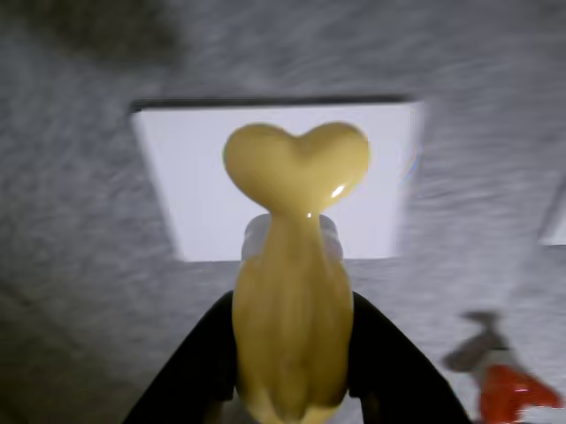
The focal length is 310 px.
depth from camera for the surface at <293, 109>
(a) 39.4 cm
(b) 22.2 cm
(b) 22.2 cm
